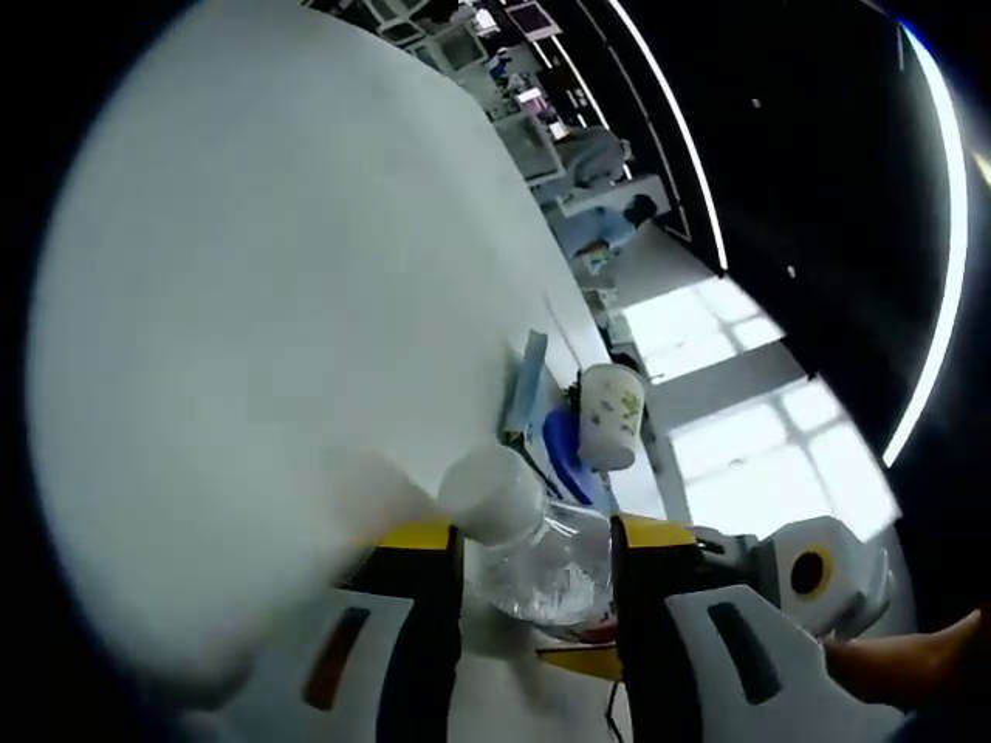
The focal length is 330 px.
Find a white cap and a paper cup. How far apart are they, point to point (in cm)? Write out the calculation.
White cap: pixel (490, 494), depth ≈ 9.8 cm
Paper cup: pixel (610, 387), depth ≈ 28.9 cm
Difference in the image plane ≈ 9.2 cm
Depth difference = 28.9 - 9.8 = 19.1 cm
Distance = √(difference in the image plane² + depth difference²) = √(9.2² + 19.1²) = 21.2 cm
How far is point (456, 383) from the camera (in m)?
0.169
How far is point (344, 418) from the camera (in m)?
0.095
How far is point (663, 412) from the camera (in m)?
3.102
